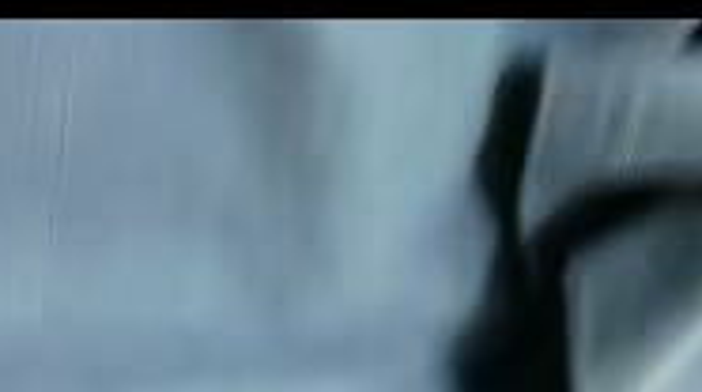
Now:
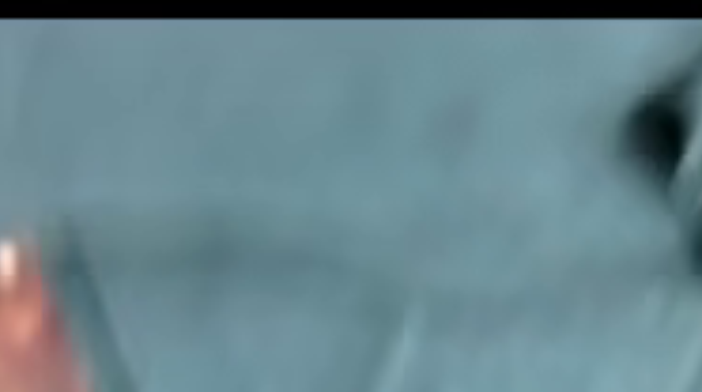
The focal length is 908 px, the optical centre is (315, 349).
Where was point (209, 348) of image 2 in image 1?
out of view
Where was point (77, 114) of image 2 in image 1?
out of view
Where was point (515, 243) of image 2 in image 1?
[377, 374]
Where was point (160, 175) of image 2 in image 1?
out of view
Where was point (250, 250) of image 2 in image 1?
out of view
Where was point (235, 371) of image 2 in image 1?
out of view
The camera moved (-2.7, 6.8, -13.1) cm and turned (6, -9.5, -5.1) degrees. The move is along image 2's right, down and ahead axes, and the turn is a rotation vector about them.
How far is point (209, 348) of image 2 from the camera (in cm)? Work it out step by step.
In image 1: out of view, so can't triangulate
Depth ≈ 28.1 cm
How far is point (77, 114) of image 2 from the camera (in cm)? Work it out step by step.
In image 1: out of view, so can't triangulate
Depth ≈ 23.6 cm
